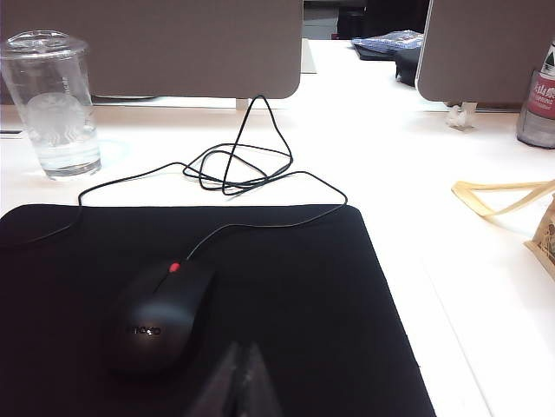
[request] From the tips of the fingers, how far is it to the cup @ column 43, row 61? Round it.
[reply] 0.42 m
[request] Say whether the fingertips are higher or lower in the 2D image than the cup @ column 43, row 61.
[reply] lower
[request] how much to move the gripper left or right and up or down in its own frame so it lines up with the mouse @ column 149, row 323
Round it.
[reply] 0.08 m to the left and 0.11 m down
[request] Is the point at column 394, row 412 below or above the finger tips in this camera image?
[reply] below
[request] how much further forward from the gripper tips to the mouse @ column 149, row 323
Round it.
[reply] 0.11 m
